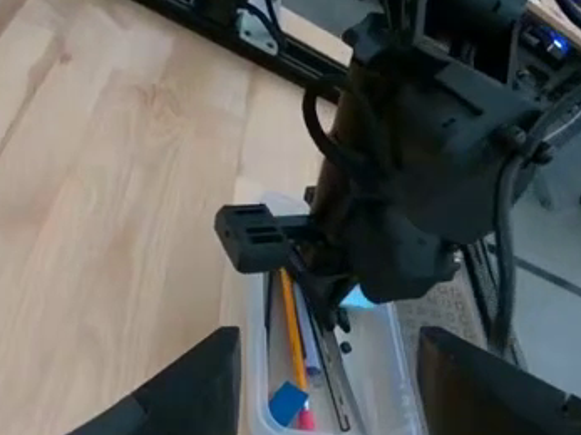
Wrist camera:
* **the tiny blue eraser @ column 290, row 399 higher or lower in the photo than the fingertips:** lower
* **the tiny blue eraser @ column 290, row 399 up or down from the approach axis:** down
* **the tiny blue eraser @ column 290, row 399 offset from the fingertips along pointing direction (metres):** 0.225
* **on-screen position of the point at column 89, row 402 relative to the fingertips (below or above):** below
